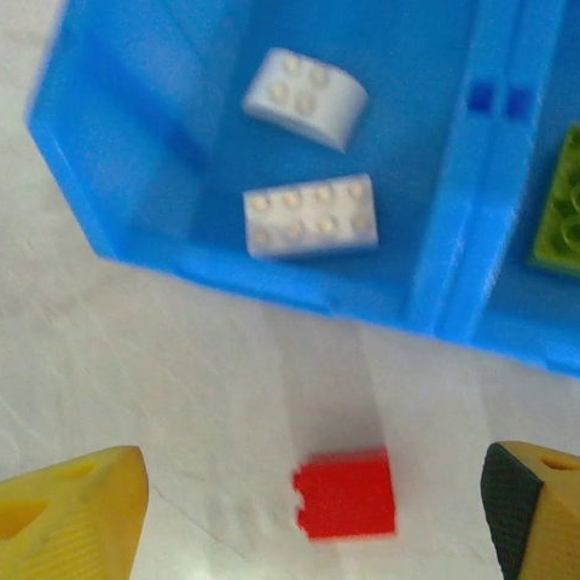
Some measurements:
Operator: With a dark bar growing down from the image's top, would the red block at <344, 493> stay uncovered longer than the longer eight-stud brick at <312, 218>?
Robot: Yes.
Operator: Which of the red block at <344, 493> or the curved-top brick at <303, 97> would a wiper moving upward from the image's bottom border reach sooner?
Robot: The red block.
